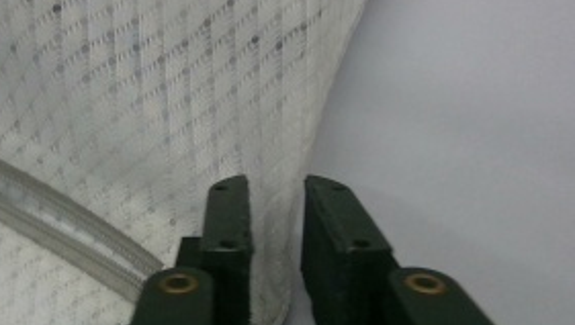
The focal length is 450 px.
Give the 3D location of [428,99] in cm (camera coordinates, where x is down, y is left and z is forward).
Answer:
(-2.0, -4.5, 15.1)

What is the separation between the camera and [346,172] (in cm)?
13.5

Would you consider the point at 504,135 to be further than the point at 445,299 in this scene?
Yes

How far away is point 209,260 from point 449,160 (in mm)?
93

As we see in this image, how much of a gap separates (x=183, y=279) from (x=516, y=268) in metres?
0.095

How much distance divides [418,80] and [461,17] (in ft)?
0.116

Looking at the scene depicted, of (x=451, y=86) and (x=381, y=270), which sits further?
(x=451, y=86)

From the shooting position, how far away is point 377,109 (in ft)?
0.485

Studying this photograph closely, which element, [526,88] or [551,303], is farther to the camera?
[526,88]

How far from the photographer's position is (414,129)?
14.4 cm

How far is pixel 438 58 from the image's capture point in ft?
0.524

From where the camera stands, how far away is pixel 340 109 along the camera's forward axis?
0.483 ft

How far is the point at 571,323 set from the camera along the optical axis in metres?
0.116

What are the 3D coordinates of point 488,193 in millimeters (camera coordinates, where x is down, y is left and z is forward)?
(9, -57, 134)

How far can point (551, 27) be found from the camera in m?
0.169

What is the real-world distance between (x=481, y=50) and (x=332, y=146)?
0.066 metres

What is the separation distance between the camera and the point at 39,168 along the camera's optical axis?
0.124 metres
